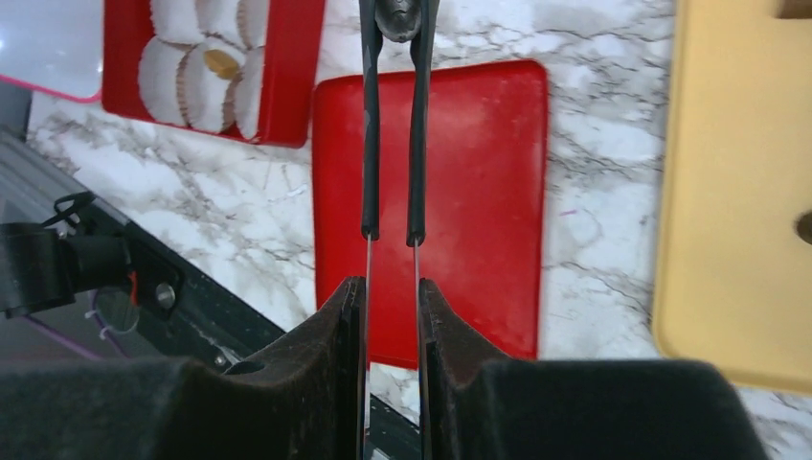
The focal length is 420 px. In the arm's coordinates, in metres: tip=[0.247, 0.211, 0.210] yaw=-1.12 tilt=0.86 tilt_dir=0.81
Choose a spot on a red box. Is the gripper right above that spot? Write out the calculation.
Red box: pixel (294, 95)
Spot straight below the gripper: (495, 235)
Error right in the picture ≈ -0.166 m
Error up in the picture ≈ 0.118 m
Picture right, in the arm's axes = (cos(yaw), sin(yaw)) = (cos(-1.12), sin(-1.12)) = (0.436, -0.900)
Picture up, in the arm's axes = (-sin(yaw), cos(yaw)) = (0.900, 0.436)
Move = error right × picture right + error up × picture up = -0.166 × (0.436, -0.900) + 0.118 × (0.900, 0.436) = (0.034, 0.201) m
New position = tip + move = (0.247, 0.211) + (0.034, 0.201) = (0.281, 0.412) m
Distance to move = √(0.034² + 0.201²) = 0.204 m
Lined up (within 0.02 m)? 0.204 ≥ 0.02, so no
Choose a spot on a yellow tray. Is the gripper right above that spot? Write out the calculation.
Yellow tray: pixel (734, 261)
Spot straight below the gripper: (495, 235)
Error right in the picture ≈ 0.157 m
Error up in the picture ≈ -0.013 m
Picture right, in the arm's axes = (cos(yaw), sin(yaw)) = (cos(-1.12), sin(-1.12)) = (0.436, -0.900)
Picture up, in the arm's axes = (-sin(yaw), cos(yaw)) = (0.900, 0.436)
Move = error right × picture right + error up × picture up = 0.157 × (0.436, -0.900) + (-0.013) × (0.900, 0.436) = (0.057, -0.147) m
New position = tip + move = (0.247, 0.211) + (0.057, -0.147) = (0.304, 0.064) m
Distance to move = √(0.057² + (-0.147)²) = 0.158 m
Lined up (within 0.02 m)? 0.158 ≥ 0.02, so no
